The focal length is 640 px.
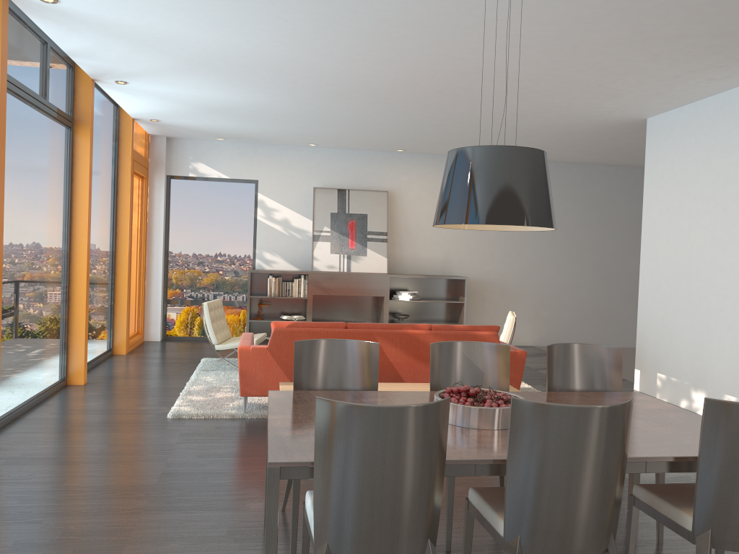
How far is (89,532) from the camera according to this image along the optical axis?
10.6 ft

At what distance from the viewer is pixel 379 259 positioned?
33.3 ft

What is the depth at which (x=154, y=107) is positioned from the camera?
7801mm

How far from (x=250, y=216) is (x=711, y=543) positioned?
28.3 ft

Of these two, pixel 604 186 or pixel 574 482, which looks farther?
pixel 604 186

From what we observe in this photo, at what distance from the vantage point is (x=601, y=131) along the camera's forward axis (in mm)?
8209

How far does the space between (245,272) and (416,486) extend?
8.38 metres

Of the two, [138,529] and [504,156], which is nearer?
[504,156]

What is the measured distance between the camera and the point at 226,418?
5.52 meters

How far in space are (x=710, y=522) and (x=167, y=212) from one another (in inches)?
353

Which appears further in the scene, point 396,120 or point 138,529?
point 396,120

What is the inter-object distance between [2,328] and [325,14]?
3452 millimetres

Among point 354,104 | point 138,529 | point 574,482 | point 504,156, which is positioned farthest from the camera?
point 354,104

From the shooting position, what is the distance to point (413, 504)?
7.16 ft

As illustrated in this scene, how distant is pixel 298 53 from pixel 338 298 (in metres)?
4.84

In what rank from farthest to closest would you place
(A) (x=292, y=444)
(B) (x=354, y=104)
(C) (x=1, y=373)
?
(B) (x=354, y=104) → (C) (x=1, y=373) → (A) (x=292, y=444)

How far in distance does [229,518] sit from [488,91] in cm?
478

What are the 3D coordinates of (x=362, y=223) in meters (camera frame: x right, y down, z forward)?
(-0.11, -0.77, 10.20)

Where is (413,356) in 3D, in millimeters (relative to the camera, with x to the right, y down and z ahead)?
(394, 757, 5678)

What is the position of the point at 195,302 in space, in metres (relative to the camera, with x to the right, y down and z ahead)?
(-2.74, 0.49, 10.11)

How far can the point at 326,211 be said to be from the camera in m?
10.1

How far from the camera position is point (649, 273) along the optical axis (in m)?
7.24

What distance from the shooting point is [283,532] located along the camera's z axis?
130 inches
